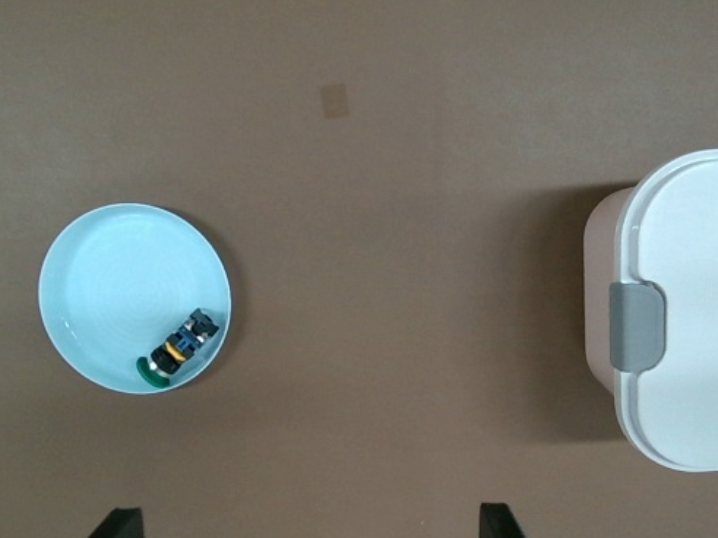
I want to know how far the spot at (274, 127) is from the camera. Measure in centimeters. 54cm
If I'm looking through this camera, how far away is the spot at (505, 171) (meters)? 0.54m
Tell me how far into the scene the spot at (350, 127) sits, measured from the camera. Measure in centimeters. 54cm
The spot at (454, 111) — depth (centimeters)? 54cm
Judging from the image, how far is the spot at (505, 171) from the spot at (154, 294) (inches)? 14in
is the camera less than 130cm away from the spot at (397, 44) yes
